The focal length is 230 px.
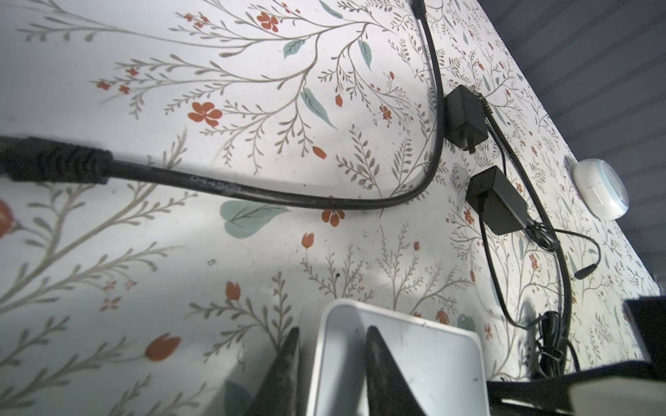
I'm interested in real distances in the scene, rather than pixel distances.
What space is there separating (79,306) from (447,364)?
152mm

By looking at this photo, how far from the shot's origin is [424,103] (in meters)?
0.238

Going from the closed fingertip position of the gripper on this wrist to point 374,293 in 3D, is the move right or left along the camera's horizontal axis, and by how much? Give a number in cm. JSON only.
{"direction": "right", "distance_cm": 2.4}

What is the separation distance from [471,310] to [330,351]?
0.134 m

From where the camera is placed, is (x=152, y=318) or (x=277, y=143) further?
(x=277, y=143)

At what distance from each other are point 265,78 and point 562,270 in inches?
13.92

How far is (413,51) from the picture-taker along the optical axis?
0.866 feet

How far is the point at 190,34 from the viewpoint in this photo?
0.129m

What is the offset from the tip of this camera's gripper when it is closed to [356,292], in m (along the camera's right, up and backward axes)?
(0.014, 0.007, -0.035)

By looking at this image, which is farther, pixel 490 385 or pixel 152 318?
pixel 490 385

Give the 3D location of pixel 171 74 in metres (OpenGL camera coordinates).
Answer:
(-0.080, 0.062, -0.116)

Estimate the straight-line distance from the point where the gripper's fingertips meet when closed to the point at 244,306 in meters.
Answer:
0.039

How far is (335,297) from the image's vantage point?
0.122 m

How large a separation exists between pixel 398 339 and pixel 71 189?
0.462 feet

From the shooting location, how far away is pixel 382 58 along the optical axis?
8.83 inches

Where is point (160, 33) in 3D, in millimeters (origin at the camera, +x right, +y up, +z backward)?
(-89, 84, -119)

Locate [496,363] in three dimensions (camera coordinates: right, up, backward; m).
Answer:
(0.117, -0.104, -0.167)

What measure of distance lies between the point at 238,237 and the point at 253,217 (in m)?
0.012

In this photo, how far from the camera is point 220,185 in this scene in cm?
9.5

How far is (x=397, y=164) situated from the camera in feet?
0.603

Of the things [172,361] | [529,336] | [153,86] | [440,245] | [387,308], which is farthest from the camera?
[529,336]

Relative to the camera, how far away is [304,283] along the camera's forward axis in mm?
116

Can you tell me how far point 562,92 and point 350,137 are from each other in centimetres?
60.4

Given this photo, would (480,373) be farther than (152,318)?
Yes

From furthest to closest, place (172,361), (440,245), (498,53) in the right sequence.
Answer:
(498,53)
(440,245)
(172,361)

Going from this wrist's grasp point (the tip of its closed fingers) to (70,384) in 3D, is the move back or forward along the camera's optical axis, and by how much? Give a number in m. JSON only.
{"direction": "back", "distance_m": 0.024}

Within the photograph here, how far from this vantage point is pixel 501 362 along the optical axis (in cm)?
17.0
